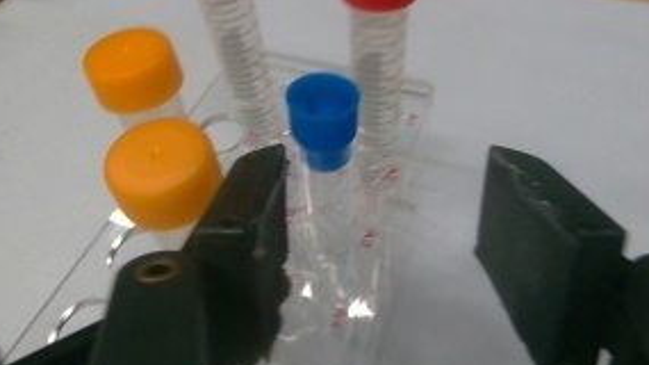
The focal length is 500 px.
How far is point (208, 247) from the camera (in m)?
0.071
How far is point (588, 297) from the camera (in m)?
0.074
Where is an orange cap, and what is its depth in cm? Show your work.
Position in the image: (165, 176)
Edge pixels: (113, 192), (215, 155)
Span in the image = √((215 - 113)² + (192 - 155)²) = 109 px
Physical span ≈ 2.0 cm
Depth = focal length × physical span / span in the image = 500 × 2.0 / 109 = 9.2 cm
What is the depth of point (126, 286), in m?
0.064
